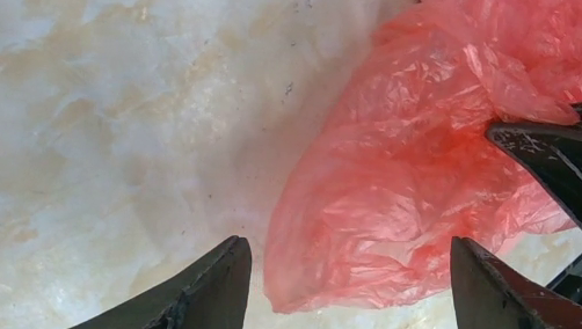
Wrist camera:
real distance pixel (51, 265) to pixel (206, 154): 7.0 centimeters
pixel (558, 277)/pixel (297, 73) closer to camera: Pixel (297, 73)
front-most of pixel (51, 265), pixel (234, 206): Pixel (51, 265)
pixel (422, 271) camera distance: 22.8 centimeters
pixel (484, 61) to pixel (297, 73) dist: 8.7 centimeters
